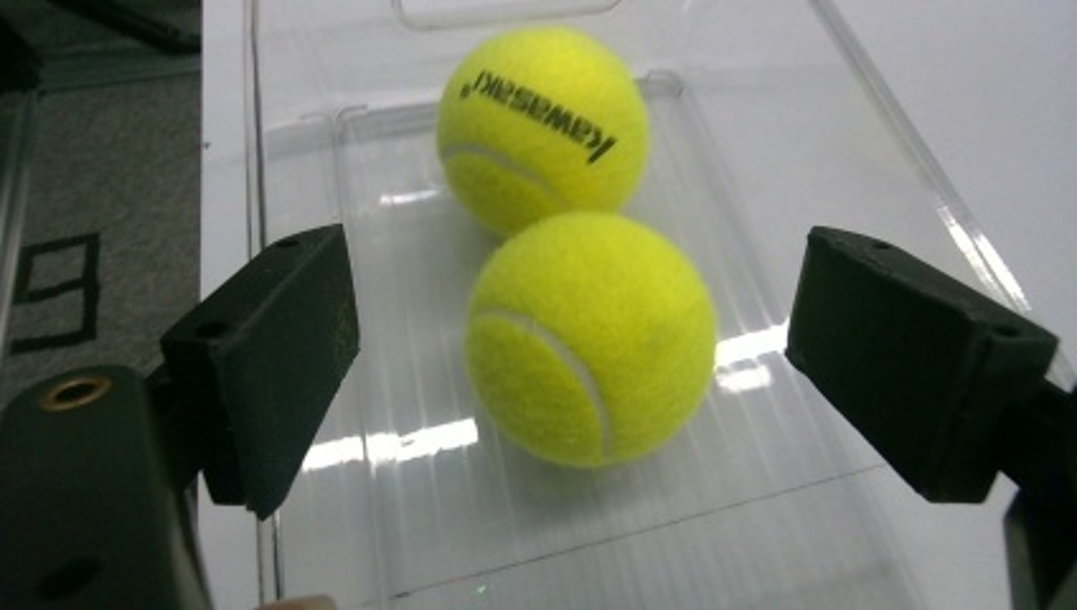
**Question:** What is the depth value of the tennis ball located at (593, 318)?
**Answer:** Approximately 13.1 centimetres.

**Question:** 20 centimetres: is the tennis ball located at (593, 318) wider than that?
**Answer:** Nope.

